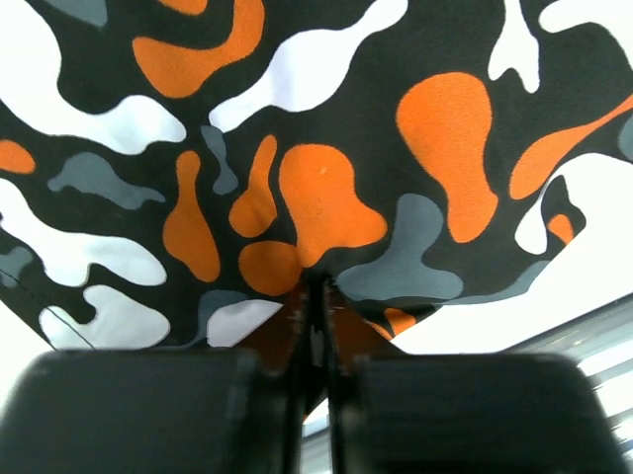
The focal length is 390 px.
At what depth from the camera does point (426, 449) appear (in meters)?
0.029

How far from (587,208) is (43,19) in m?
0.177

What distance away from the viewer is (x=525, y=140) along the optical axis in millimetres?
121

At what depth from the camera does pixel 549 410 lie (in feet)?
0.101

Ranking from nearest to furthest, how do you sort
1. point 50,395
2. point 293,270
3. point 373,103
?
point 50,395 → point 373,103 → point 293,270

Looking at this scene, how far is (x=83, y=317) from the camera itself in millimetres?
140

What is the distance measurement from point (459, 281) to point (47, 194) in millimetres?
143

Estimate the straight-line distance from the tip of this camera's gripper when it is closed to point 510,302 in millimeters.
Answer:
82

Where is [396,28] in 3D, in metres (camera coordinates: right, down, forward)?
(0.021, -0.057, 0.102)

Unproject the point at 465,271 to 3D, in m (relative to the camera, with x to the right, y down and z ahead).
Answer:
(0.055, 0.012, 0.143)

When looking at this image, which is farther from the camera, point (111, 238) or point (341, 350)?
point (111, 238)

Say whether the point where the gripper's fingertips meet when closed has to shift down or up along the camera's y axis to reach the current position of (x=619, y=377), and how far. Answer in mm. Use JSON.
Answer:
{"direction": "down", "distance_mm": 47}

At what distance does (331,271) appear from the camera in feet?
0.455

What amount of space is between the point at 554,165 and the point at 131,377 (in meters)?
0.138

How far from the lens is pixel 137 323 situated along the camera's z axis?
14.4 cm

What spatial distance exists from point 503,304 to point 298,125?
0.367 ft

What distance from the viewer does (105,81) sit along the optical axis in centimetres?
10.4

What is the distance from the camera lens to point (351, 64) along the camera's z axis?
10.6 centimetres

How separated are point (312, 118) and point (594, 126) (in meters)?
0.091

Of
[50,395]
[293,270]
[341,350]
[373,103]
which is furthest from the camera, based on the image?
[293,270]

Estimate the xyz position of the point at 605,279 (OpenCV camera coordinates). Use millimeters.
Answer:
(118, 16, 155)

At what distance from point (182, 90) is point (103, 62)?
0.021 metres

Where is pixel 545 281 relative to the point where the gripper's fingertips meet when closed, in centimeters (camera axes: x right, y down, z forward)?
(9.3, -0.1, 0.4)

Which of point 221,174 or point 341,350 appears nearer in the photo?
point 341,350

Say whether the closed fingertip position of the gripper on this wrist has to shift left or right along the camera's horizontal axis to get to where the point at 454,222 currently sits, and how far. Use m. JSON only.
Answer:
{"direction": "right", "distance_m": 0.049}

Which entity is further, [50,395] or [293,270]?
[293,270]

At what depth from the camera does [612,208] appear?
0.138m
